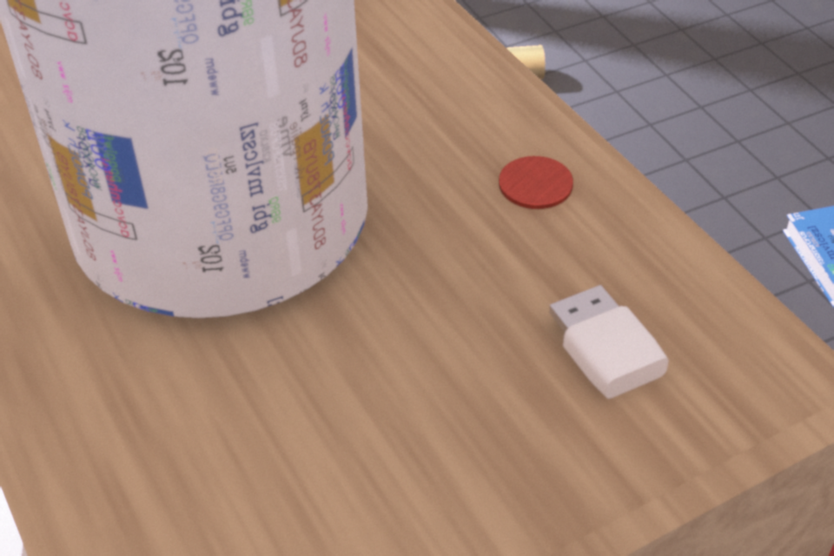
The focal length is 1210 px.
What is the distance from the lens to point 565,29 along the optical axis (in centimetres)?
105.2

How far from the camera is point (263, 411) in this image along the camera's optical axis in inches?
10.64

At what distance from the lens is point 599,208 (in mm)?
315

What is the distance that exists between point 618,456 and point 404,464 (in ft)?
0.151

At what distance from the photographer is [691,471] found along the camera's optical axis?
257mm

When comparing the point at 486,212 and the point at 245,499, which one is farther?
the point at 486,212

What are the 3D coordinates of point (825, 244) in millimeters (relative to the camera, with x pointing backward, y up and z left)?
(-838, 23, -283)

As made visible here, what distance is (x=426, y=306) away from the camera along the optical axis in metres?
0.292

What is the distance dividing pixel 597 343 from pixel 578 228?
46 mm

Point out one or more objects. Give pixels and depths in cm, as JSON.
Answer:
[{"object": "plug", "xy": [608, 342], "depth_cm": 27.3}]

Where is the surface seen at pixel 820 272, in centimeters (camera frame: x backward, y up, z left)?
(-83.1, 0.4, -27.7)

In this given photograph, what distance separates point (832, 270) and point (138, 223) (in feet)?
2.146

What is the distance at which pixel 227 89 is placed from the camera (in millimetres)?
239

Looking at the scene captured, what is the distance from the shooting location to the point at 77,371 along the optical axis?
27.9 centimetres

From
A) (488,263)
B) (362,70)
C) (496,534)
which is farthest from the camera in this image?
(362,70)

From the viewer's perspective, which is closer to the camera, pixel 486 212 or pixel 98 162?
pixel 98 162

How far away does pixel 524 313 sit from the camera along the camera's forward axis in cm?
28.9

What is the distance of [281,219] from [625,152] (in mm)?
698
